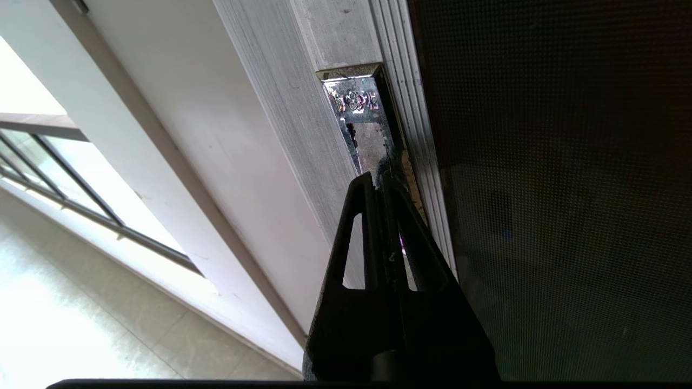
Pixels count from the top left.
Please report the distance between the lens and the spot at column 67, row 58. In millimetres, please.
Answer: 693 mm.
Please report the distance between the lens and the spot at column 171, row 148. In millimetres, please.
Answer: 770 mm.
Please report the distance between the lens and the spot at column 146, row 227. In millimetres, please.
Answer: 1746 mm.
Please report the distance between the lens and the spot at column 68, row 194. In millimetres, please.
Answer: 2377 mm.
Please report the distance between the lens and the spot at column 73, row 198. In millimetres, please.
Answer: 2450 mm.
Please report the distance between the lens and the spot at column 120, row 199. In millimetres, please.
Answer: 1636 mm.
